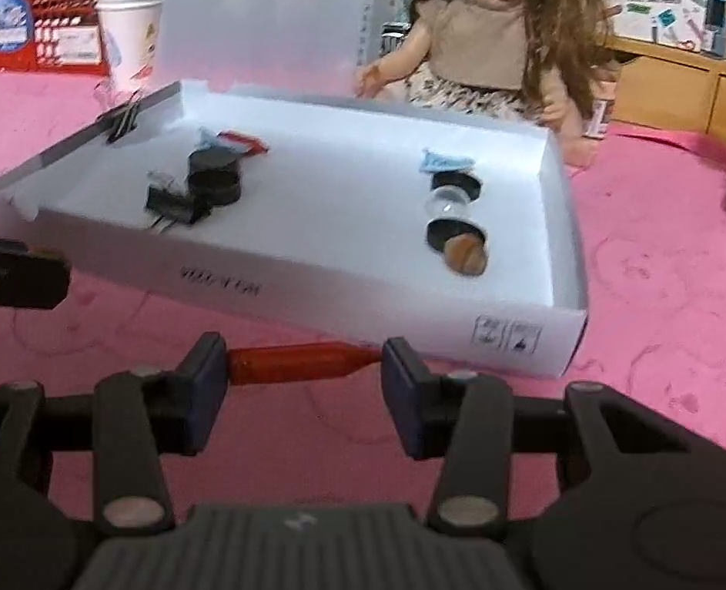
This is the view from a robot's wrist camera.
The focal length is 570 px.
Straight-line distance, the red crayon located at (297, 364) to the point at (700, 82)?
0.534 meters
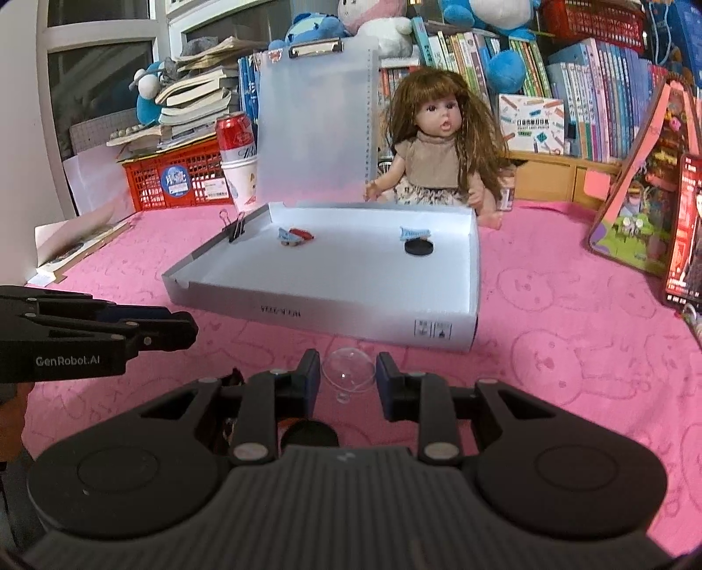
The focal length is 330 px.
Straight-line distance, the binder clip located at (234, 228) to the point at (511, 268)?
0.342 meters
